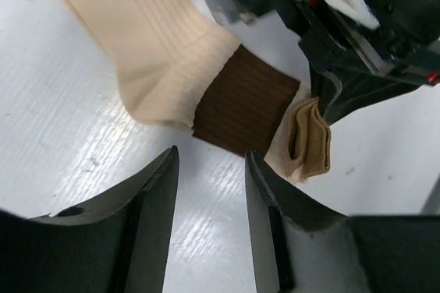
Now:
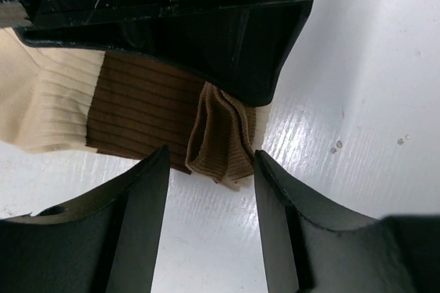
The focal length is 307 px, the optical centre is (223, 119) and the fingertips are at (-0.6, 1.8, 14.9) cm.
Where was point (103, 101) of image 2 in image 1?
[211, 97]
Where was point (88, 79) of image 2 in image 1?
[207, 78]
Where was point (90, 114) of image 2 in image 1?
[200, 105]
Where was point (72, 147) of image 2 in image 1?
[177, 126]
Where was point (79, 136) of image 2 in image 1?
[189, 119]
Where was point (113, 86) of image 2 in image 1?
[222, 88]
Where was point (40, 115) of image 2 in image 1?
[166, 96]
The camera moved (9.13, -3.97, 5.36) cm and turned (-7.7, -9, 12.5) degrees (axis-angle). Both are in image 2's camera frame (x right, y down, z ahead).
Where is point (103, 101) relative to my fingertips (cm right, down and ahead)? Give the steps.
Same point in image 1: (211, 97)
Lens distortion: small
Corrected for the turn = (211, 97) rotated by (7.7, 9, -12.5) degrees = (250, 53)
Shift in x = 250 - 103 = 147 px
Pixels from centre = 250 - 223 = 27 px
Depth = (focal length · move right - pixels from centre · move ahead) / shift = (307 · 9.13 - 27 · 5.36) / 147 = (2802.91 - 144.72) / 147 = 2658.19 / 147 = 18.1 cm
Right of the camera = (x - centre x) · depth / focal length = (103 - 223) · 18.1 / 307 = -7.1 cm
Down from the camera = (y - centre y) · depth / focal length = (101 - 119) · 18.1 / 307 = -1.1 cm
From the fingertips = (right, down, depth) - fingertips = (-7.1, -1.1, 18.1) - (-0.6, 1.8, 14.9) = (-6.5, -2.9, 3.2) cm
Would closing now pinch that exact spot? no
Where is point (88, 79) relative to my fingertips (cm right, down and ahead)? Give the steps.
Same point in image 1: (207, 78)
Lens distortion: small
Corrected for the turn = (207, 78) rotated by (7.7, 9, -12.5) degrees = (242, 34)
Shift in x = 242 - 88 = 154 px
Pixels from centre = 242 - 223 = 19 px
Depth = (focal length · move right - pixels from centre · move ahead) / shift = (307 · 9.13 - 19 · 5.36) / 154 = (2802.91 - 101.84) / 154 = 2701.07 / 154 = 17.5 cm
Right of the camera = (x - centre x) · depth / focal length = (88 - 223) · 17.5 / 307 = -7.7 cm
Down from the camera = (y - centre y) · depth / focal length = (79 - 119) · 17.5 / 307 = -2.3 cm
From the fingertips = (right, down, depth) - fingertips = (-7.7, -2.3, 17.5) - (-0.6, 1.8, 14.9) = (-7.1, -4.1, 2.6) cm
Would closing now pinch that exact spot? no
